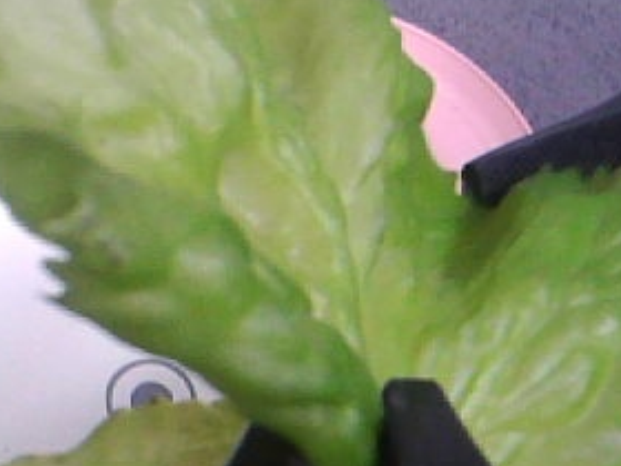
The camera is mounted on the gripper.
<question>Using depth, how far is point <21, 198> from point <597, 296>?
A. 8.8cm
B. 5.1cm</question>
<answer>A</answer>
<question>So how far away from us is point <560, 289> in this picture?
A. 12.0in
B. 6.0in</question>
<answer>B</answer>
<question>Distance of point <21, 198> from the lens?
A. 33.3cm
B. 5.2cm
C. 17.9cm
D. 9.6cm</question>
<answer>D</answer>
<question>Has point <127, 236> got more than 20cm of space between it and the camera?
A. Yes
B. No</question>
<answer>B</answer>
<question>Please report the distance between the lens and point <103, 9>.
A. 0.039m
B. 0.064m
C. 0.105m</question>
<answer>C</answer>
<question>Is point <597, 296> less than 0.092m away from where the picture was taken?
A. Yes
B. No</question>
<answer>B</answer>
